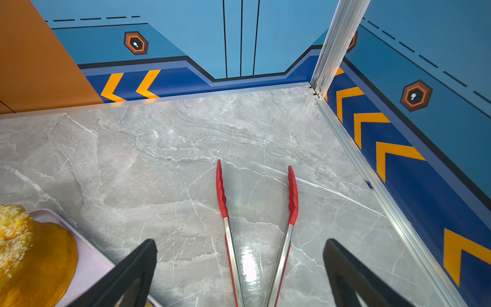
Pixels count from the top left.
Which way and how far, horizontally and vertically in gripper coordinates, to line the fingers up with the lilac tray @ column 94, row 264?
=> Left 7.7 inches, then down 5.6 inches
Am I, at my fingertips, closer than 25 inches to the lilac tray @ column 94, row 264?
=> Yes
